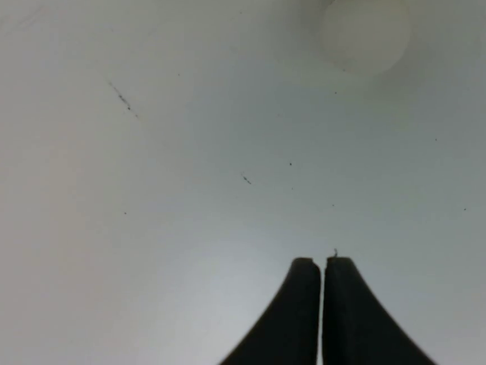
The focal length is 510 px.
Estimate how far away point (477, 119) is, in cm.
25.3
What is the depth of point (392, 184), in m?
0.252
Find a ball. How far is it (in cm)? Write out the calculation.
Position in the image: (366, 31)
Edge pixels: (324, 14), (407, 45)
Apparent size = √((407 - 324)² + (45 - 14)²) = 89 px
Actual size ≈ 3.8 cm
Distance from the camera = focal length × actual size / apparent size = 510 × 3.8 / 89 = 21.8 cm
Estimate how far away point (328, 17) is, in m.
0.220
